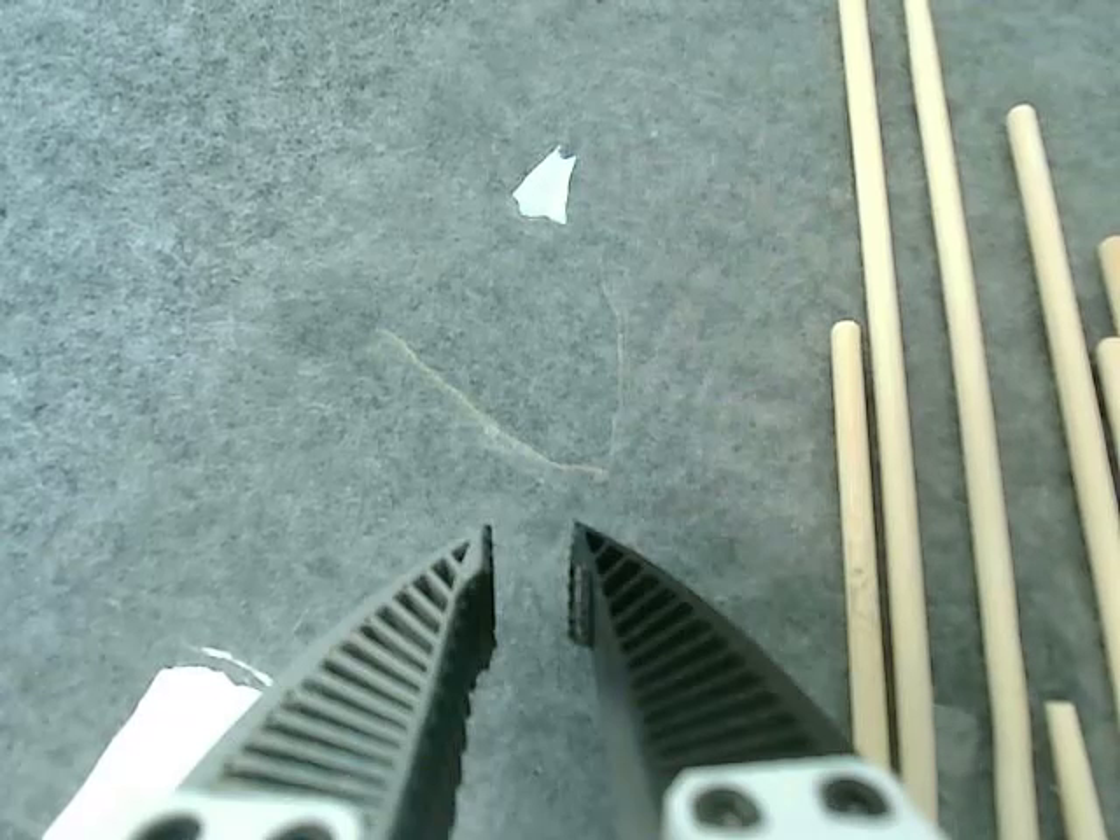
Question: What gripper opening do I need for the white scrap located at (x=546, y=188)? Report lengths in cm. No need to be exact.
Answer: 1 centimeter

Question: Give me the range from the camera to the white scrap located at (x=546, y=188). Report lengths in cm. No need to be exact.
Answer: 18 centimeters

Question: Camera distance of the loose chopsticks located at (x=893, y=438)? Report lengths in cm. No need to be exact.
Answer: 16 centimeters

